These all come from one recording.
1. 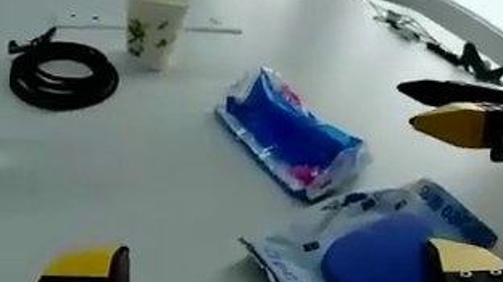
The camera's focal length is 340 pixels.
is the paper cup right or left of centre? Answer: Left.
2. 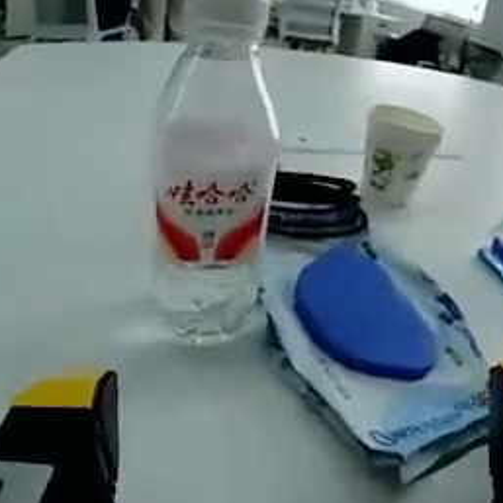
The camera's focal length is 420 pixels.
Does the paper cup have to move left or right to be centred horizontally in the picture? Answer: Left.
